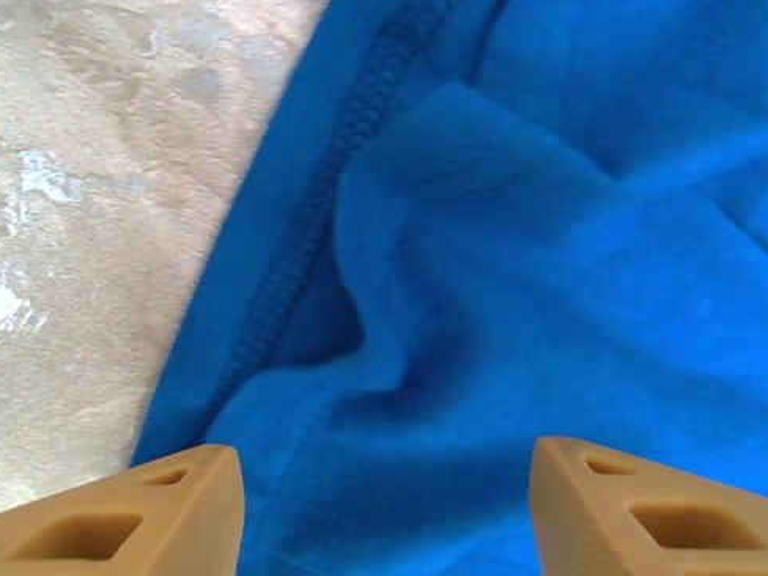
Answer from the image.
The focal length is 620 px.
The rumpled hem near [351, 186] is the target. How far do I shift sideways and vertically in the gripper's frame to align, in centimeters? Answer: 0.5 left and 3.4 up
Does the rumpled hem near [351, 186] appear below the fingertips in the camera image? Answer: no
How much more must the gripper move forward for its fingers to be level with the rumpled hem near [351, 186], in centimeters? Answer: 3.1
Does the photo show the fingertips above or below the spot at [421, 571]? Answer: above
